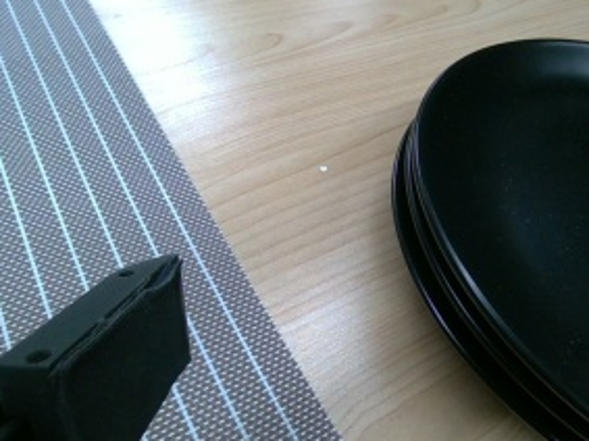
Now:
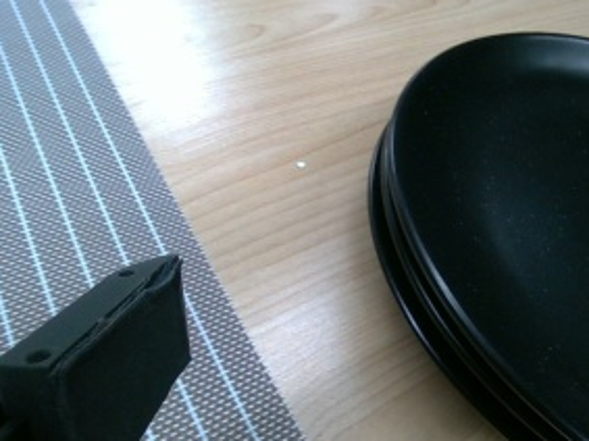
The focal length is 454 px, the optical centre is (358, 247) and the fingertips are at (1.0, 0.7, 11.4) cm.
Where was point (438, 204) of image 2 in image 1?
[460, 205]
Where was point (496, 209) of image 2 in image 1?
[515, 210]
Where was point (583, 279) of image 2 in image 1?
out of view
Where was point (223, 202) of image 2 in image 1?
[250, 206]
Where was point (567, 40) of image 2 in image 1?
[579, 46]
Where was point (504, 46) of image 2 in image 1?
[519, 52]
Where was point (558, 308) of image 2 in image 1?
[577, 304]
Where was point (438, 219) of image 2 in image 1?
[461, 219]
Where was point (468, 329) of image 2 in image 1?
[496, 322]
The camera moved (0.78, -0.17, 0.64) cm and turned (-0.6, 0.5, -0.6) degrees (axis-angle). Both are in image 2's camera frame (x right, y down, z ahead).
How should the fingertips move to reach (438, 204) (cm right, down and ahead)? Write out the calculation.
Same point in image 1: (460, 205)
Lens distortion: small
Corrected for the turn = (460, 205) rotated by (0.6, -0.5, 0.6) degrees = (456, 201)
Parallax in x = 456 − 438 = 18 px
Pixels from centre = 456 − 358 = 98 px
Depth = (focal length × move right − pixels from centre × move ahead) / parallax = (454 × 0.78 − 98 × 0.64) / 18 = (354.12 − 62.72) / 18 = 291.4 / 18 = 16.2 cm
Right of the camera = (x − centre x) × depth / focal length = (438 − 358) × 16.2 / 454 = 2.9 cm
Down from the camera = (y − centre y) × depth / focal length = (204 − 247) × 16.2 / 454 = -1.5 cm
Offset = (right, down, depth) − fingertips = (2.9, -1.5, 16.2) − (1.0, 0.7, 11.4) = (1.9, -2.2, 4.8) cm
Between the fingers? no
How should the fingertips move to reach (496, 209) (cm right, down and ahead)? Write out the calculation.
Same point in image 1: (515, 210)
Lens distortion: small
Corrected for the turn = (515, 210) rotated by (0.6, -0.5, 0.6) degrees = (511, 207)
Parallax in x = 511 − 496 = 15 px
Pixels from centre = 511 − 358 = 153 px
Depth = (focal length × move right − pixels from centre × move ahead) / parallax = (454 × 0.78 − 153 × 0.64) / 15 = (354.12 − 97.92) / 15 = 256.2 / 15 = 17.1 cm
Right of the camera = (x − centre x) × depth / focal length = (496 − 358) × 17.1 / 454 = 5.2 cm
Down from the camera = (y − centre y) × depth / focal length = (209 − 247) × 17.1 / 454 = -1.4 cm
Offset = (right, down, depth) − fingertips = (5.2, -1.4, 17.1) − (1.0, 0.7, 11.4) = (4.2, -2.1, 5.7) cm
Between the fingers? no
